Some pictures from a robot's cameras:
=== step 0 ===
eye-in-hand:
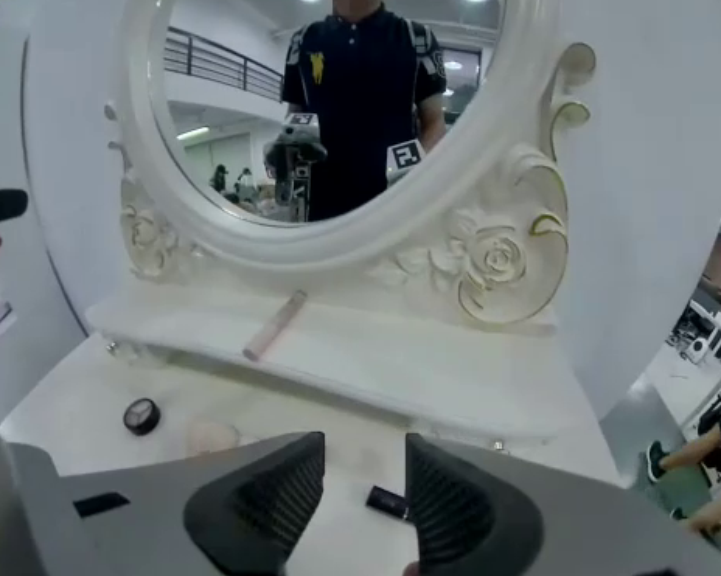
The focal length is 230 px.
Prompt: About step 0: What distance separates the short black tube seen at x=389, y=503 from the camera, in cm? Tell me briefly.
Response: Maybe 16.2 centimetres.

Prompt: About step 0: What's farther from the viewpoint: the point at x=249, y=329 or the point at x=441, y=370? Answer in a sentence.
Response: The more distant is the point at x=249, y=329.

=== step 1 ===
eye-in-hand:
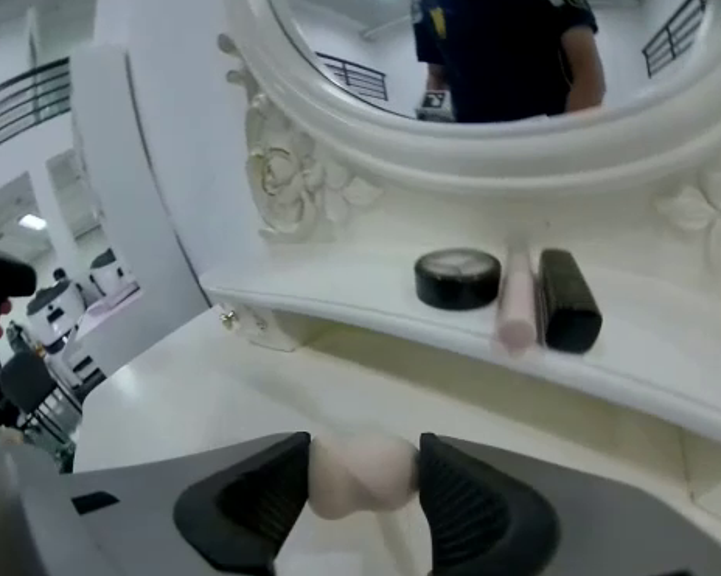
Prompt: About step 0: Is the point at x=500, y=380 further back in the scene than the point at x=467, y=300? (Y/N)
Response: N

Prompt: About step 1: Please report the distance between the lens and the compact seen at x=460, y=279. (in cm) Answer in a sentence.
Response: The depth is 11.8 centimetres.

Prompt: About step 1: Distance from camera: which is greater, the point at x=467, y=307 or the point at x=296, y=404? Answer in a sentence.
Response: The point at x=296, y=404 is further.

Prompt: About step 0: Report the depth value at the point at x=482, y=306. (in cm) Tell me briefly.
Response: About 25.4 centimetres from the camera.

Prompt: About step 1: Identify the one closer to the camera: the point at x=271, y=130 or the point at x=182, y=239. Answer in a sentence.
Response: That would be the point at x=271, y=130.

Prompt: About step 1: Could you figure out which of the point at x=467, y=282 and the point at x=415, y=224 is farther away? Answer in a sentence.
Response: It's the point at x=415, y=224.

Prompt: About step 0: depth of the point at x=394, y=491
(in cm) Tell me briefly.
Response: Looks like 18.3 centimetres.

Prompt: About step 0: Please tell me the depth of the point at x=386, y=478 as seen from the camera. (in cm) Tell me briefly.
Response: Maybe 19.5 centimetres.

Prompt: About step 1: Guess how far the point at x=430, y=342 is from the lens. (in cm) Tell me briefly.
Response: Maybe 11.9 centimetres.

